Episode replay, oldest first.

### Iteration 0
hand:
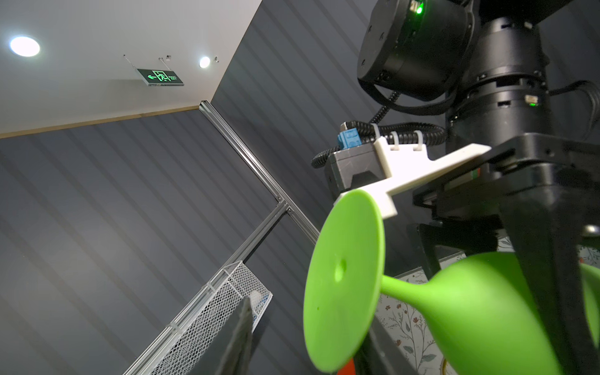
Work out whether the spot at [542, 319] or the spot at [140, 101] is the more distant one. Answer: That's the spot at [140, 101].

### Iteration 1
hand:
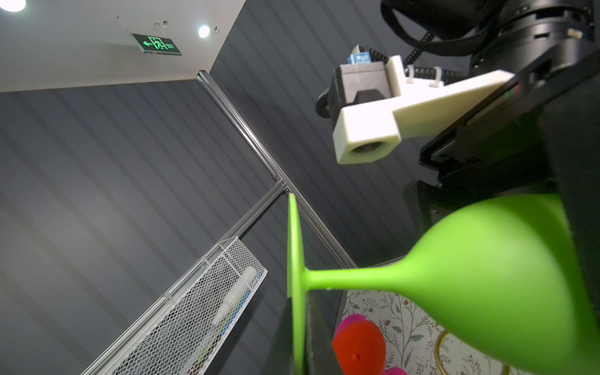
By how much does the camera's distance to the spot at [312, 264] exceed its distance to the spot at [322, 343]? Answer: It's 726 mm deeper.
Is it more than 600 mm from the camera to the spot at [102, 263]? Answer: no
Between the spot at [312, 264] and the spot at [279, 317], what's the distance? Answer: approx 228 mm

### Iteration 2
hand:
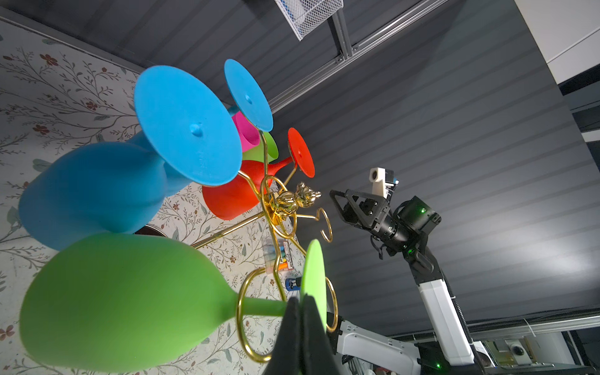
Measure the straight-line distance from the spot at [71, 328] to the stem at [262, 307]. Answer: Straight line: 96 mm.
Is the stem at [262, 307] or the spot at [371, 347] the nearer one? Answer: The stem at [262, 307] is closest.
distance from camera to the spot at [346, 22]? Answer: 661 mm.
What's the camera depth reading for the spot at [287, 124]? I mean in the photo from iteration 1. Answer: 759 mm, roughly.

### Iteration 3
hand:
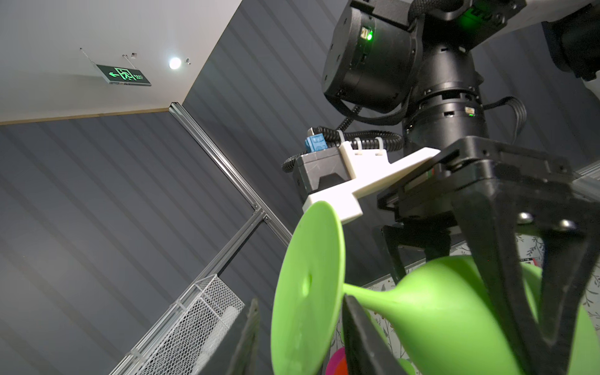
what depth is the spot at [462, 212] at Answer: 106 mm, roughly.
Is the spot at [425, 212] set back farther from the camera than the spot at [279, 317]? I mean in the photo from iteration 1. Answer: no
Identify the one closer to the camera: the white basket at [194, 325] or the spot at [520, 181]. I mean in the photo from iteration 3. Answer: Pretty sure it's the spot at [520, 181].
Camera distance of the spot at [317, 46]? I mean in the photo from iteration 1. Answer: Depth: 616 mm.
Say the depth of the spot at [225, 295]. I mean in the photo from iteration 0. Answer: Its depth is about 419 mm.
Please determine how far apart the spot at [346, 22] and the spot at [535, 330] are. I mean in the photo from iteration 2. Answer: About 1070 mm, straight-line.
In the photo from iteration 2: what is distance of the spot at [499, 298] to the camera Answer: 694 mm or so.
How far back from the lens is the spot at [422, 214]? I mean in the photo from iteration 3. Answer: The spot at [422, 214] sits about 143 mm away.
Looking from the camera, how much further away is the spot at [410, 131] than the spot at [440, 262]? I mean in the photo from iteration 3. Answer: Roughly 49 mm farther from the camera.
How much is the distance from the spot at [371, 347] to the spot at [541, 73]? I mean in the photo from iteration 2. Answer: Close to 881 mm.
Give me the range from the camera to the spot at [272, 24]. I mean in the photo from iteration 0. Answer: About 641 mm.
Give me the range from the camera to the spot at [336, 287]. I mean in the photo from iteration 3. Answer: Roughly 72 mm from the viewpoint.
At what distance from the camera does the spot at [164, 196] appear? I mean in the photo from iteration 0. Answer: Close to 562 mm.
